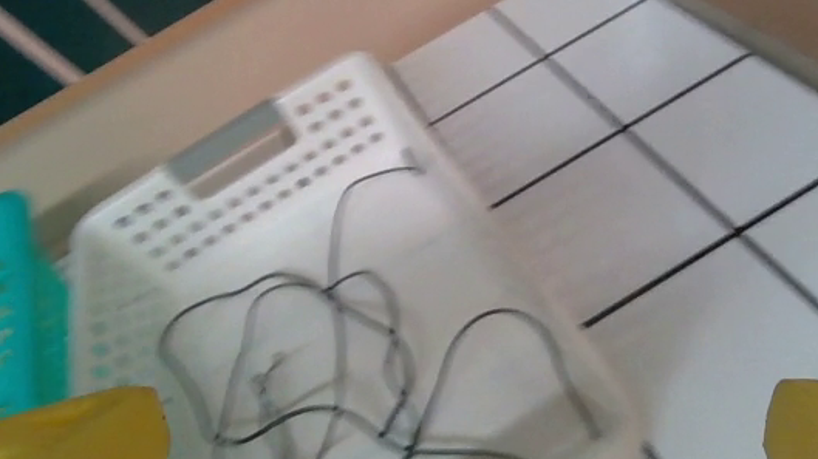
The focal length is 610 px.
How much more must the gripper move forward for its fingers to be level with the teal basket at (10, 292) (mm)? Still 187 mm.
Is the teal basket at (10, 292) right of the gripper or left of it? I'd say left.
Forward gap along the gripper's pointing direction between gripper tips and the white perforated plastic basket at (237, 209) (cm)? Around 29.0 cm to go.
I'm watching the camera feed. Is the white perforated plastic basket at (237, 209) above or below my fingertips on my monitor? The white perforated plastic basket at (237, 209) appears above the fingertips in the 2D image.
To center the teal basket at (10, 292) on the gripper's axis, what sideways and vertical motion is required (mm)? Shift 230 mm left and 113 mm down.
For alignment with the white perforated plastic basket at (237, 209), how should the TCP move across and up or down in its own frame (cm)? Go 14.6 cm left and 11.9 cm down.
